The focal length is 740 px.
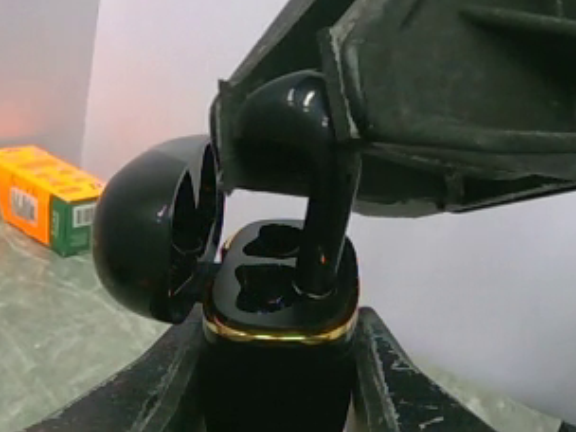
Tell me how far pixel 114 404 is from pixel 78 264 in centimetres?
76.4

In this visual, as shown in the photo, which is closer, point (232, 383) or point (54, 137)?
point (232, 383)

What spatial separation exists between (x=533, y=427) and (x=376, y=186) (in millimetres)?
637

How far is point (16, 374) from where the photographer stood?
62.5 centimetres

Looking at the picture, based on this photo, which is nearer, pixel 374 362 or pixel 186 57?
pixel 374 362

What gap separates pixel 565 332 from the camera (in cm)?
74.9

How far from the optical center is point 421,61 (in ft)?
0.339

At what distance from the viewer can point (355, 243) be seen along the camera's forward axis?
842mm

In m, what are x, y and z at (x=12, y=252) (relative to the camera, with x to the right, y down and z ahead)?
(-0.298, 0.040, 0.816)

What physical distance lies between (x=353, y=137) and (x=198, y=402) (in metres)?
0.039

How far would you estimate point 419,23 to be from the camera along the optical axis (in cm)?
10.5

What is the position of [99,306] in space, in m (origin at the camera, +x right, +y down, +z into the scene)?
(-0.189, 0.091, 0.752)

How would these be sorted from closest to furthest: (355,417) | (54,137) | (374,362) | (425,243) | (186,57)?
(355,417), (374,362), (425,243), (186,57), (54,137)

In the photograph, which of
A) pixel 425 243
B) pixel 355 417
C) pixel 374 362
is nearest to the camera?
pixel 355 417

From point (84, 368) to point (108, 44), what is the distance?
461 mm

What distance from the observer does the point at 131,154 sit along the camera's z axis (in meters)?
0.972

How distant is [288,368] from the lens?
0.112 metres

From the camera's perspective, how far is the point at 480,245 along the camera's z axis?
77.2 centimetres

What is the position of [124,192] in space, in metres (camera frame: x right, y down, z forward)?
(-0.022, -0.003, 0.103)

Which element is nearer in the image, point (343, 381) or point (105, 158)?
point (343, 381)

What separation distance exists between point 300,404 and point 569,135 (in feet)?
0.208

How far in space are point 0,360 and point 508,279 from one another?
495 millimetres

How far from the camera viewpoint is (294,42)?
121 millimetres
